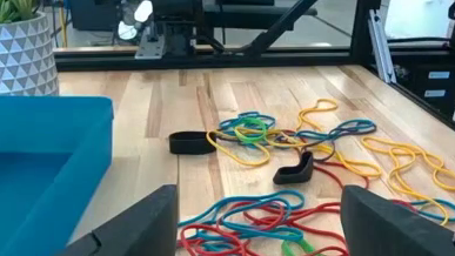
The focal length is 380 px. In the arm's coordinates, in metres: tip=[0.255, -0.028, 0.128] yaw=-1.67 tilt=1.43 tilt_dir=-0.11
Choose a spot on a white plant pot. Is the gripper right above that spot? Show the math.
White plant pot: pixel (0, 53)
Spot straight below the gripper: below the picture
Error right in the picture: about -0.263 m
Error up in the picture: about 0.332 m
Picture right, in the arm's axes = (cos(yaw), sin(yaw)) = (cos(-1.67), sin(-1.67)) = (-0.099, -0.995)
Picture up, in the arm's axes = (-sin(yaw), cos(yaw)) = (0.995, -0.099)
Move = error right * picture right + error up * picture up = -0.263 * (-0.099, -0.995) + 0.332 * (0.995, -0.099) = (0.356, 0.229) m
New position = tip + move = (0.255, -0.028) + (0.356, 0.229) = (0.611, 0.201) m
Distance to move = sqrt(0.356^2 + 0.229^2) = 0.423 m
Lined up (within 0.02 m)? 0.423 >= 0.02, so no
